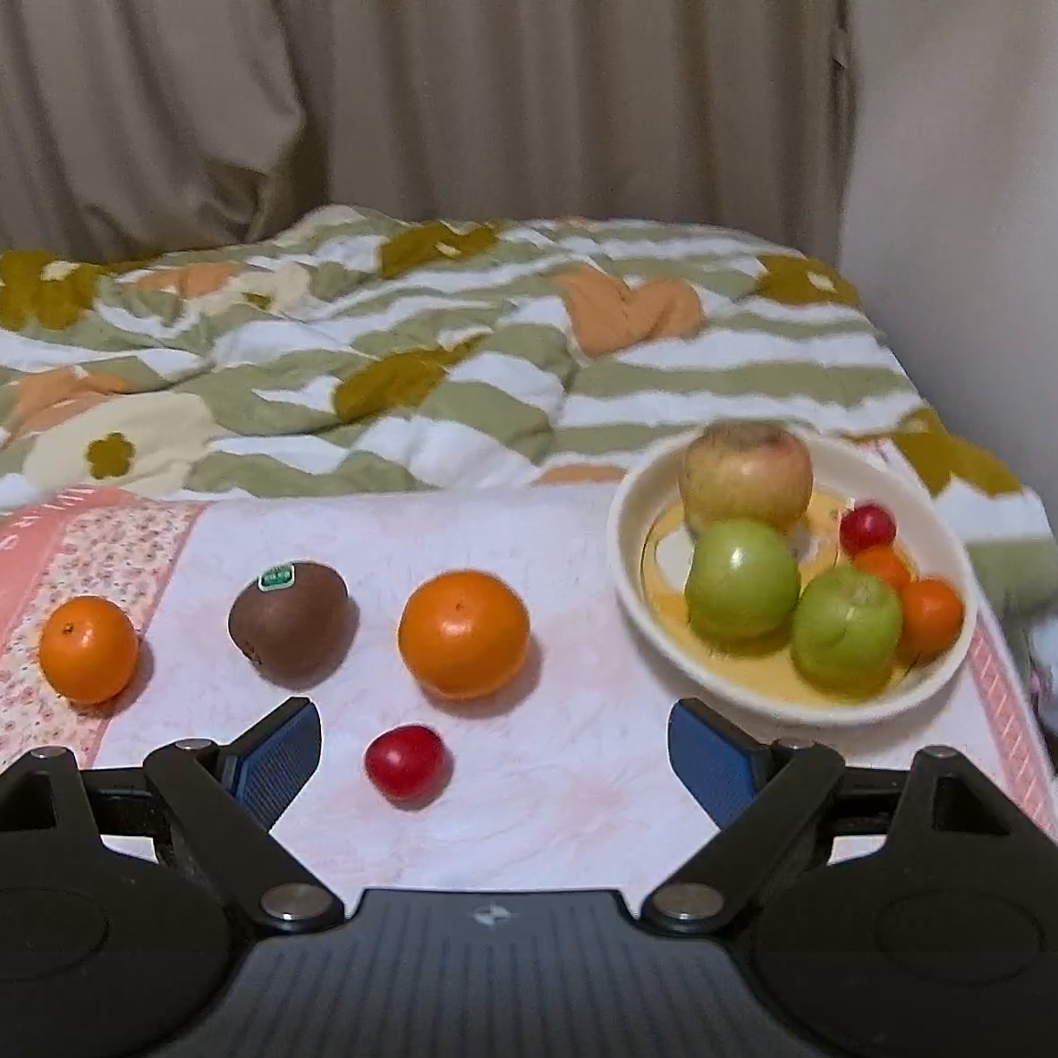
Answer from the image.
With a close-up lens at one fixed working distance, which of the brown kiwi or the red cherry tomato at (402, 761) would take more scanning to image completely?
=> The brown kiwi
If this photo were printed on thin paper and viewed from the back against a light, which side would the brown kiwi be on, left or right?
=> Right
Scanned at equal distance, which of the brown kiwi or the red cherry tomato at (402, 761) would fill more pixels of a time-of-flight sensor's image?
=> The brown kiwi
